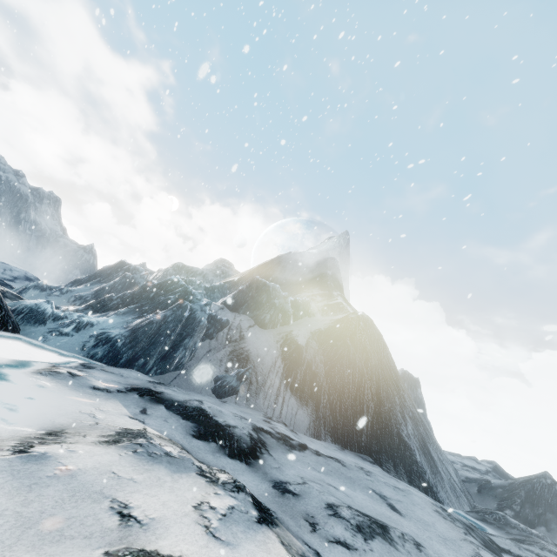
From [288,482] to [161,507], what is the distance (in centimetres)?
442

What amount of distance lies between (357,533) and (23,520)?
214 inches

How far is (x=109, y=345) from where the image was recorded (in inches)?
521

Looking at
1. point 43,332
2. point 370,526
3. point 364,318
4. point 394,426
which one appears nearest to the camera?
point 370,526

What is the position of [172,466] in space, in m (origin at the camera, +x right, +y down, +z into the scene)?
(-1.65, 2.93, 4.36)

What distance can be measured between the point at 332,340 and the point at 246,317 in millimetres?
7199

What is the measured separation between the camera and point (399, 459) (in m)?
15.8

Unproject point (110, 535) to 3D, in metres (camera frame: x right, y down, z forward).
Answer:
(-1.55, 2.37, 2.57)

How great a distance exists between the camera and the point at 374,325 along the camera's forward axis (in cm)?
2514

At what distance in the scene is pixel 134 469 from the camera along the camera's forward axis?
3881mm

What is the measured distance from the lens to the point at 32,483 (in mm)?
2938

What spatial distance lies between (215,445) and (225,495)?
138 inches

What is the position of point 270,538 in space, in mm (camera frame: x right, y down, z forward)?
(-104, 3261, 3496)

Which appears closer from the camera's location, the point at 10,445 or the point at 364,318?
the point at 10,445

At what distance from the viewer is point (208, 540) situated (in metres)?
2.92

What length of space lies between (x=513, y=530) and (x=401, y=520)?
465 inches

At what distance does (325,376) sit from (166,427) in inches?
532

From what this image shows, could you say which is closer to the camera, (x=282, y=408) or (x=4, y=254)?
(x=282, y=408)

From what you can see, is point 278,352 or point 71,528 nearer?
point 71,528

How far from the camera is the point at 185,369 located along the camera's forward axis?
15.4 metres

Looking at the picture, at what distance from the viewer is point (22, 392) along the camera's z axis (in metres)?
5.98

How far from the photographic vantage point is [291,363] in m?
18.7

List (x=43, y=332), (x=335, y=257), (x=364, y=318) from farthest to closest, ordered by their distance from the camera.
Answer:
1. (x=335, y=257)
2. (x=364, y=318)
3. (x=43, y=332)
